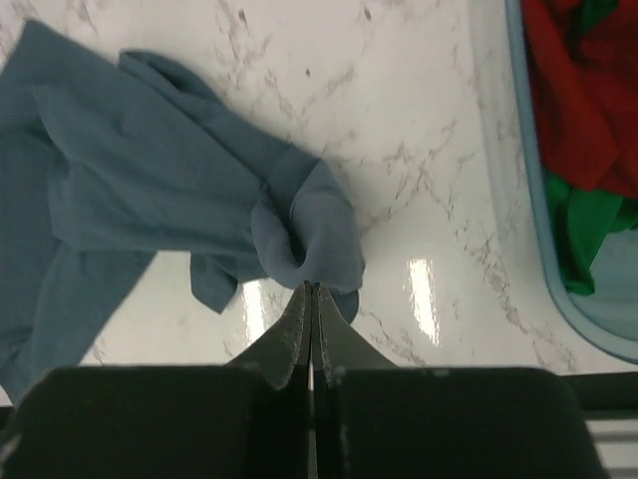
The estimated depth of the spot at pixel column 359, row 316 from the camera is 371mm.
Looking through the camera, the pale blue plastic tub located at column 611, row 271 is about 330mm away.
The spot at pixel column 114, row 337 is at a depth of 414mm.
Looking through the camera, the spot at pixel column 498, row 136 is about 354mm away.
Of the spot at pixel column 261, row 288 and the spot at pixel column 590, row 220, the one sitting further away is the spot at pixel column 261, row 288.
The depth at the spot at pixel column 190, row 94 is 385mm.
